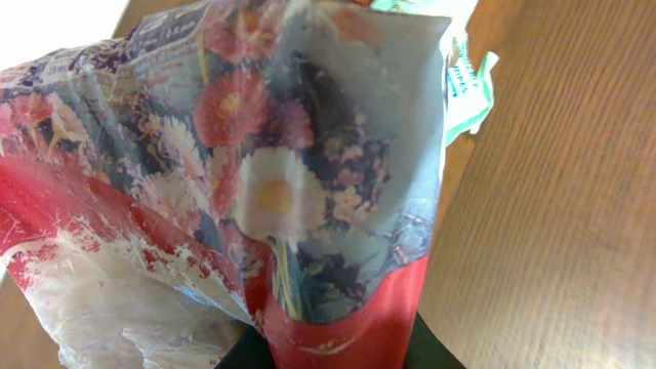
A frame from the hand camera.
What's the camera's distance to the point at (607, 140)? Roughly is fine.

8 in.

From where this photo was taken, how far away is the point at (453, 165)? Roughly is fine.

9 in.

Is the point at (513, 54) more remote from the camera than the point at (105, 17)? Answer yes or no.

No.

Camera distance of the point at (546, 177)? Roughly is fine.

9 in.

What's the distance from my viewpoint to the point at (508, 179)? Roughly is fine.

9 in.

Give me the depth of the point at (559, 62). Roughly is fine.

9 in.

